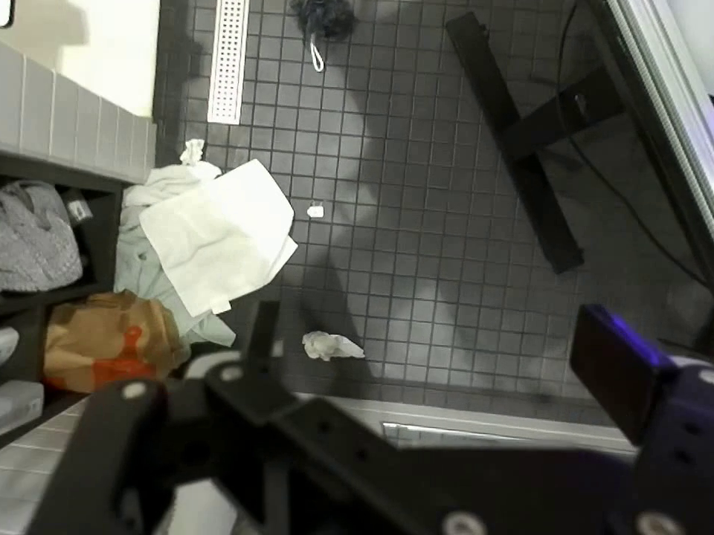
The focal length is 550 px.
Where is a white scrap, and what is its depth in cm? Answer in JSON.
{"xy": [323, 344], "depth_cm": 133.1}
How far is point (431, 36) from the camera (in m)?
1.245
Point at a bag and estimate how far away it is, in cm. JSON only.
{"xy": [111, 342], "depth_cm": 103.3}
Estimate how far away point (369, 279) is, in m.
1.340
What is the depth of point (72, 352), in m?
1.021
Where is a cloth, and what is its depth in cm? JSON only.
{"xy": [218, 227], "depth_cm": 126.3}
